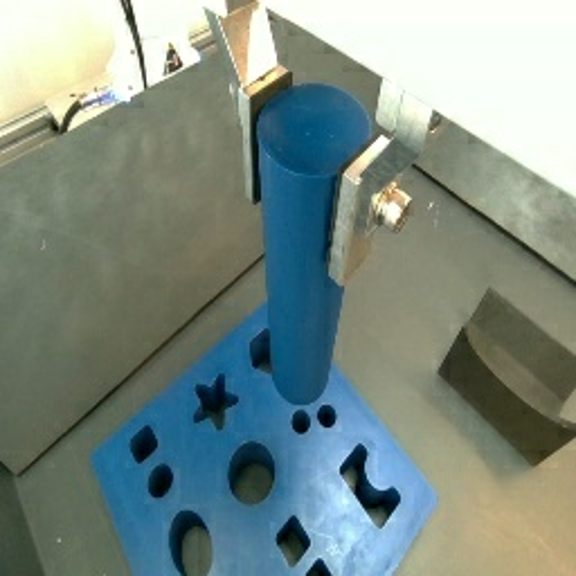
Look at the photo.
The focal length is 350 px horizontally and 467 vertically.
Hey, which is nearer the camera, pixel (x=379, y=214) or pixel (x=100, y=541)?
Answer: pixel (x=379, y=214)
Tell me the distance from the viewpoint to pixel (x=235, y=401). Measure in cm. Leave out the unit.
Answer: 36.1
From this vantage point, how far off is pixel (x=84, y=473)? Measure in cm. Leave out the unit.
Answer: 36.4
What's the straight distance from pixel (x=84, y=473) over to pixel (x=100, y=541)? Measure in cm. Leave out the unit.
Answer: 5.7
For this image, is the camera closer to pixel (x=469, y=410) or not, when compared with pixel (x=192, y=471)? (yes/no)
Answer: no
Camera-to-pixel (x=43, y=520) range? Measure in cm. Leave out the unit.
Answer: 34.3
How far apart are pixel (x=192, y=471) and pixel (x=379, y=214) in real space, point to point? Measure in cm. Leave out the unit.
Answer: 27.0
